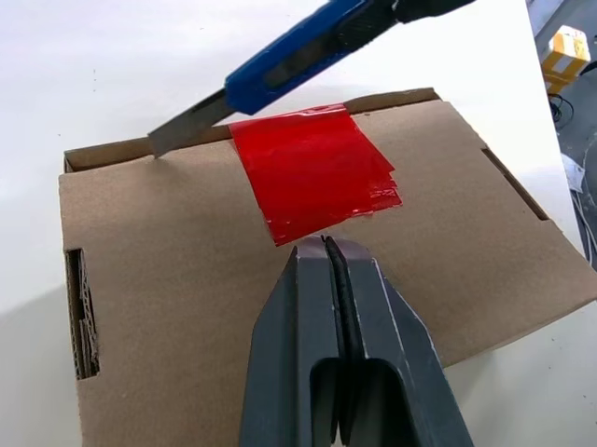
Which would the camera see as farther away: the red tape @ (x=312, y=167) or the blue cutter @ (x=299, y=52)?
the red tape
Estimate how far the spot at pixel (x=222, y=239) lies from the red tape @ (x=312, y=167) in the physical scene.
45 millimeters
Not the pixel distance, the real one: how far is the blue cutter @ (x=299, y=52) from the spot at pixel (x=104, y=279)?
82 millimeters
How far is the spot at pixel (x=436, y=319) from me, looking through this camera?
103 millimeters
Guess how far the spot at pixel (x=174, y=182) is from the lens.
121 millimeters
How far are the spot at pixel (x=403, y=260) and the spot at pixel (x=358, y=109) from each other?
80 millimeters
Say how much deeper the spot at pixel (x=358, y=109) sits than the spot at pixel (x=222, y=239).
54 millimeters
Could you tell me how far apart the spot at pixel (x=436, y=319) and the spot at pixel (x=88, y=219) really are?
106 millimeters
